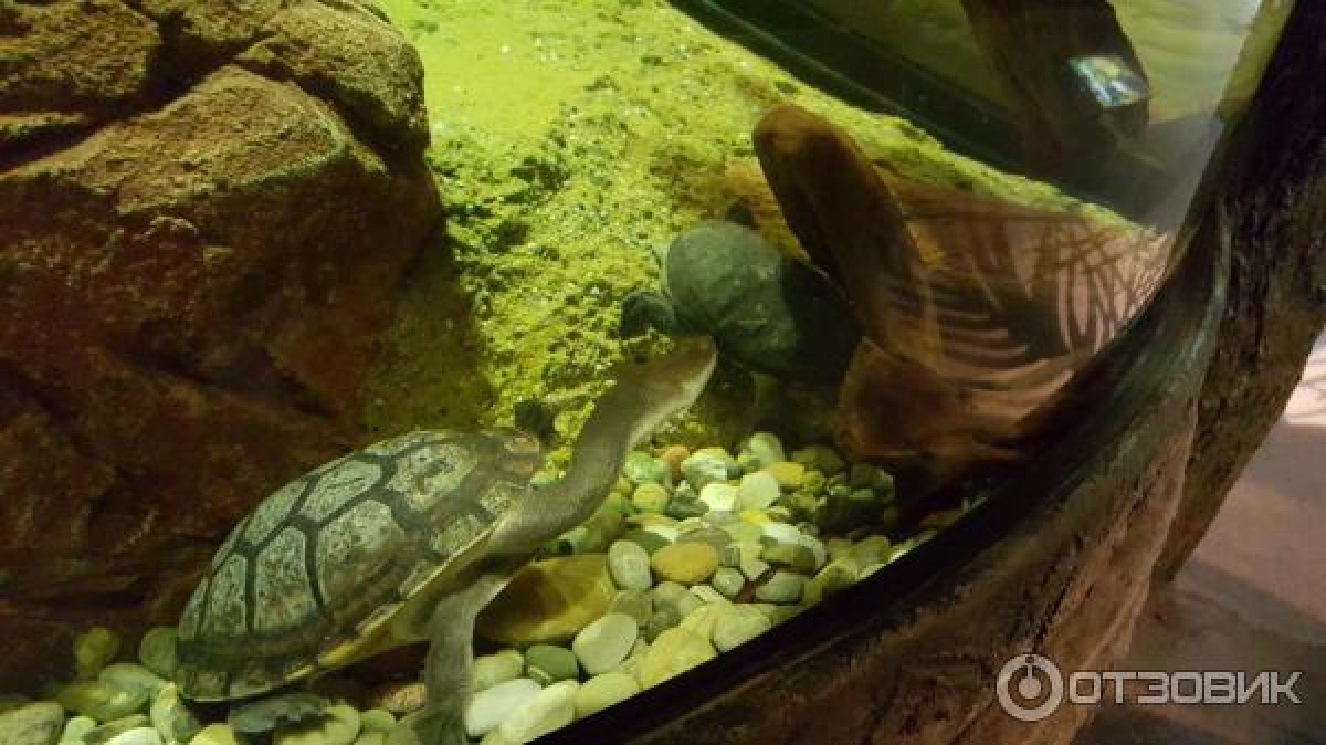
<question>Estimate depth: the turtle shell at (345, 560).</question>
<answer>0.695 meters</answer>
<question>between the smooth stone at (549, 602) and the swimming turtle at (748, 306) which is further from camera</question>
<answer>The swimming turtle</answer>
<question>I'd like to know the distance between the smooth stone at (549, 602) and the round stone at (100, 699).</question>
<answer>0.219 meters</answer>
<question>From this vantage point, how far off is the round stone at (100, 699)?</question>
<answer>0.644 meters</answer>
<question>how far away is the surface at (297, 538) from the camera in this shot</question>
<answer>0.682 meters</answer>
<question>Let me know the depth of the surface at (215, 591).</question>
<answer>0.677 meters</answer>
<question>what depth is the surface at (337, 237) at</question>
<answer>0.735 meters</answer>
